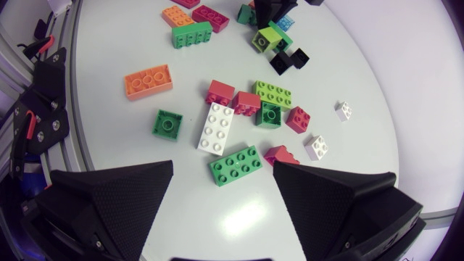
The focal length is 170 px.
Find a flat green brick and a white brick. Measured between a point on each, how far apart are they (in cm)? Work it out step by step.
Flat green brick: pixel (235, 166), depth ≈ 19.9 cm
White brick: pixel (215, 128), depth ≈ 20.5 cm
Offset in the image plane ≈ 5.3 cm
Depth offset = 20.5 - 19.9 = 0.6 cm
Straight-line distance = sqrt(offset in the image plane^2 + depth offset^2) = sqrt(5.3^2 + 0.6^2) = 5.3 cm
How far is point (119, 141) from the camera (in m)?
0.19
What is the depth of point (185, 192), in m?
0.19
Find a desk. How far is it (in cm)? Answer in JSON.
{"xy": [117, 123], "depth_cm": 19.0}
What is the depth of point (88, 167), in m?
0.15
